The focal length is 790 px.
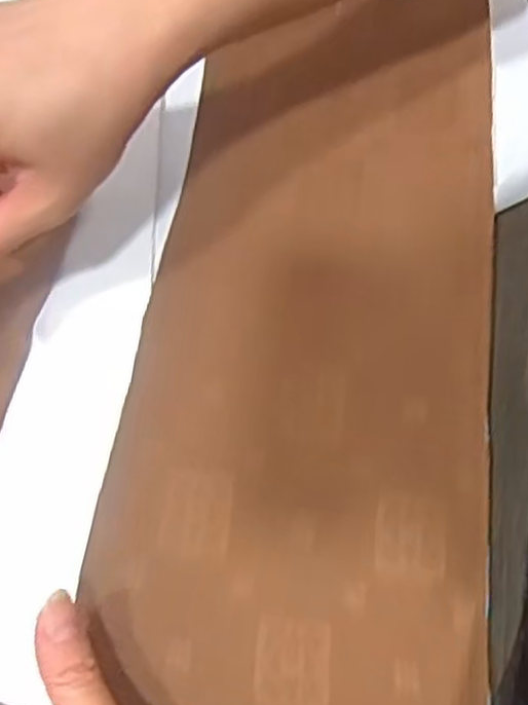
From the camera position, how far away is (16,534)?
34.1 centimetres

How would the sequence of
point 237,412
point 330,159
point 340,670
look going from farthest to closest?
point 330,159 > point 237,412 > point 340,670

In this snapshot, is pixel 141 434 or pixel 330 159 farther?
pixel 330 159

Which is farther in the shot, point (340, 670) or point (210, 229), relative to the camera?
point (210, 229)

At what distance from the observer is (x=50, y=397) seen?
359 mm

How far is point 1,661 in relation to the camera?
0.327 m

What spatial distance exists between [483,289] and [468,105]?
0.100 meters

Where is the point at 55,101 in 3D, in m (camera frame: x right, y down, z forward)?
(-0.071, -0.086, 0.260)

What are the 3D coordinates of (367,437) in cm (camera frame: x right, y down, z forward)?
(4.6, 3.7, 35.9)

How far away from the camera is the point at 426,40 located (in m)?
0.419

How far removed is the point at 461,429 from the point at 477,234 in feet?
0.313

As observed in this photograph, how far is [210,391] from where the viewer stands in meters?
0.364

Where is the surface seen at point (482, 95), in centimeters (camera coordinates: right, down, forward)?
(11.3, -13.4, 40.2)

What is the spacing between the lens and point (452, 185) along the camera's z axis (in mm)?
390

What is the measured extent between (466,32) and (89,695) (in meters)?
0.362

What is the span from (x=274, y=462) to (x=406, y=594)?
7.6cm

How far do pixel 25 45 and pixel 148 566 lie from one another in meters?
0.213

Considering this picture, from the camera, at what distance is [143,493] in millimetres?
345

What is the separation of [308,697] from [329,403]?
4.72 inches

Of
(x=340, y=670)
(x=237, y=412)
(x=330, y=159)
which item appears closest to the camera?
(x=340, y=670)

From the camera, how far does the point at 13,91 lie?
0.835ft

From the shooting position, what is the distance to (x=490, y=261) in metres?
0.379
